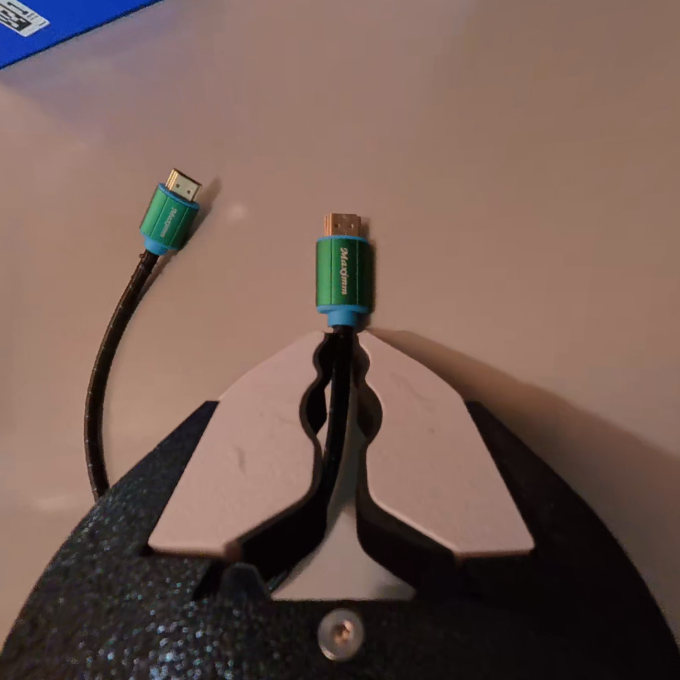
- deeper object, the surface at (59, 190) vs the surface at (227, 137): The surface at (59, 190).
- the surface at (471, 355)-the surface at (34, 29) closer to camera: The surface at (471, 355).
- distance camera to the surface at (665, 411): 0.099 metres.
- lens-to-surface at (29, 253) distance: 0.294 metres.
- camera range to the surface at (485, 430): 0.084 metres.
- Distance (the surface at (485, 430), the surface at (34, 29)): 0.390 metres.
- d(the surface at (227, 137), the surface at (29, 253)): 0.202 metres.
